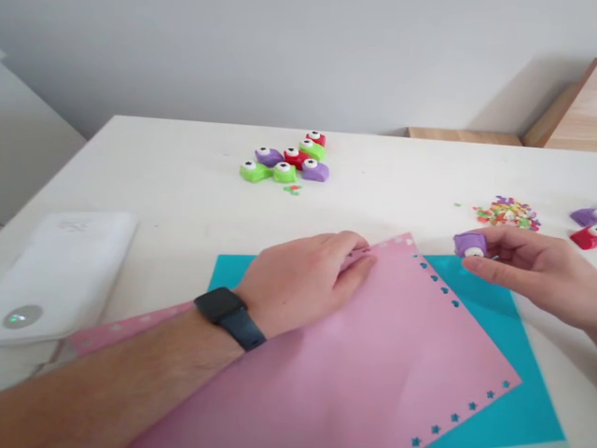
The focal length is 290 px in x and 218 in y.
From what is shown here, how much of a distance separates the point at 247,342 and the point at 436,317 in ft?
0.529

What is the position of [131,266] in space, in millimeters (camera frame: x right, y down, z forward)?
(-149, 52, 331)

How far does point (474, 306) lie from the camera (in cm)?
24.9

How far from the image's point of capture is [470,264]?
213 mm

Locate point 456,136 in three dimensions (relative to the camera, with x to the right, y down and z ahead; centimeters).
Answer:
(50.5, -38.2, 85.2)

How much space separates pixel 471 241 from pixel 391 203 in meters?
0.147

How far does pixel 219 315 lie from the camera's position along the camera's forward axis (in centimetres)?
22.5

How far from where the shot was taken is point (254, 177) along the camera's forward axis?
1.263 ft

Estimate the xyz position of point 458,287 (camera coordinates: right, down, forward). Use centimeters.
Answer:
(15.8, 8.6, 26.2)

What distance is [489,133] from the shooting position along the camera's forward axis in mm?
847

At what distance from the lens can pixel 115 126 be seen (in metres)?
0.477

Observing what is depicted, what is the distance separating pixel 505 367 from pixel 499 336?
33mm

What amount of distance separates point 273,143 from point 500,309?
1.297ft

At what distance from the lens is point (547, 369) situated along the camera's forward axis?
208 millimetres

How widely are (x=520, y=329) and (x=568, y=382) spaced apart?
0.067 metres

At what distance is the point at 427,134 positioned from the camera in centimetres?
88.0

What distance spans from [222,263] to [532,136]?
1.015 meters

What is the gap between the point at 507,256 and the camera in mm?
244
